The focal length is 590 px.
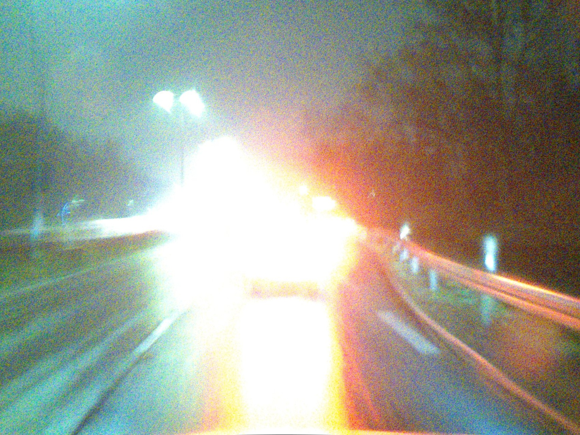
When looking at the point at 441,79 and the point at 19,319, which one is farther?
the point at 441,79

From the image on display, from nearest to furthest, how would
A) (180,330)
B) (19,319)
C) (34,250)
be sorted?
(180,330)
(19,319)
(34,250)

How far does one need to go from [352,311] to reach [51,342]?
15.4ft

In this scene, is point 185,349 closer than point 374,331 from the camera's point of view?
Yes

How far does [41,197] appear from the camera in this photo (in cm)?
1680

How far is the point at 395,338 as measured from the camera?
24.7 ft

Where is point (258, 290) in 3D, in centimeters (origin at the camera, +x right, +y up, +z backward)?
(-62, -138, -1168)

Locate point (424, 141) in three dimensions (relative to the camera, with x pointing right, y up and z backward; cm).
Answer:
(633, 342, -2763)

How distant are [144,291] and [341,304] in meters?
4.27

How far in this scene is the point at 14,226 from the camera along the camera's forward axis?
1811 inches

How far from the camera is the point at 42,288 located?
11995mm

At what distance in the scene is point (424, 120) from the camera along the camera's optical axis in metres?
26.0

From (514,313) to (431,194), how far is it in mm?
19670

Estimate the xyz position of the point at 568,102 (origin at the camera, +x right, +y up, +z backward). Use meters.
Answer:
(10.80, 4.25, -22.84)

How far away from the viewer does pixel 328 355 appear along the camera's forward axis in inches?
258

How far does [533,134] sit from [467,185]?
404 inches

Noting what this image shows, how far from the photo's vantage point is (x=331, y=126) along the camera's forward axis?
175 feet

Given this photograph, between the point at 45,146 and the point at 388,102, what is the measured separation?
652 inches

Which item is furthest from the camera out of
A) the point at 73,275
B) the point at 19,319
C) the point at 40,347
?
the point at 73,275

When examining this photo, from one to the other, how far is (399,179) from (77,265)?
17.3 m

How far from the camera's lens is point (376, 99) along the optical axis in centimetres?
3002

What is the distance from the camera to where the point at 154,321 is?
27.7 feet

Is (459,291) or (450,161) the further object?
(450,161)
